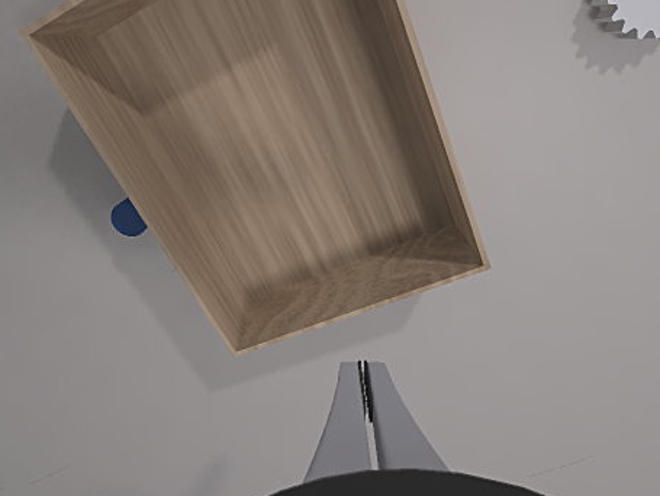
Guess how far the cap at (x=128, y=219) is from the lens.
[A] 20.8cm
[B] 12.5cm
[A]

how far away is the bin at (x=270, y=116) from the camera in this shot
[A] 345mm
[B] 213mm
[B]

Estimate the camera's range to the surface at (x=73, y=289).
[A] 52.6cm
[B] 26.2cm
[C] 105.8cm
[B]

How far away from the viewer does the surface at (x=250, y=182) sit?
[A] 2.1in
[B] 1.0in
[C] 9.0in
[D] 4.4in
[C]

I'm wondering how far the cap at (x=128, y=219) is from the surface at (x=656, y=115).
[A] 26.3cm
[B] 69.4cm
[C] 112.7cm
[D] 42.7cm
[A]

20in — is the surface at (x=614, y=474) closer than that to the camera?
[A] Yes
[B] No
[A]

